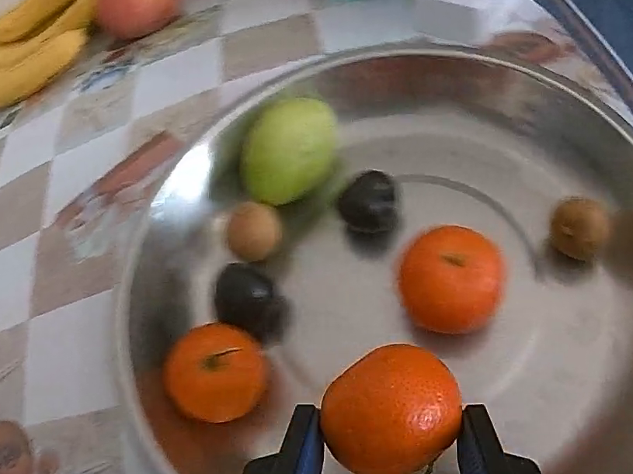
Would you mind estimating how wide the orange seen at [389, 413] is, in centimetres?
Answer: 3 centimetres.
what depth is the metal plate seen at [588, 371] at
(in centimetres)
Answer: 17 centimetres.
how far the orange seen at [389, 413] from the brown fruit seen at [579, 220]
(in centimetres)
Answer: 11 centimetres.
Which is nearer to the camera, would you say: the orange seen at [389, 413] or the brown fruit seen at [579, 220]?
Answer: The orange.
